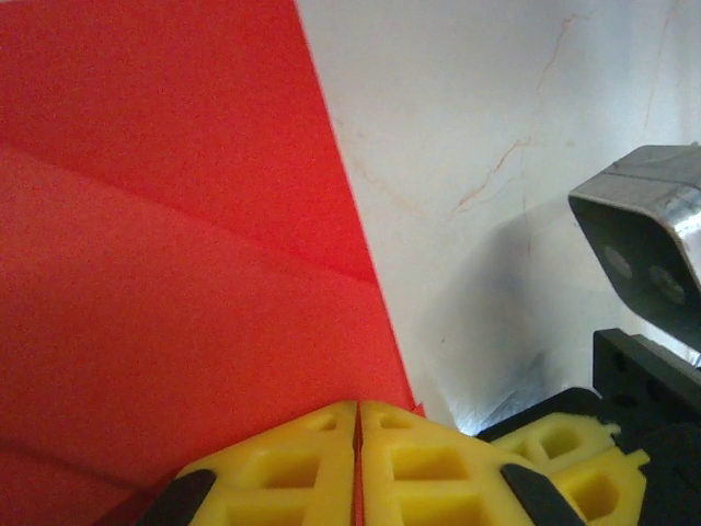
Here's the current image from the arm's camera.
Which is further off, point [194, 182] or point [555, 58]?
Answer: Point [555, 58].
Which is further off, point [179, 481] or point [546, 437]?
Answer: Point [546, 437].
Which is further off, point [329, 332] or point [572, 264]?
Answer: Point [572, 264].
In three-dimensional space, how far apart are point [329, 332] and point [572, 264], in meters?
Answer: 0.129m.
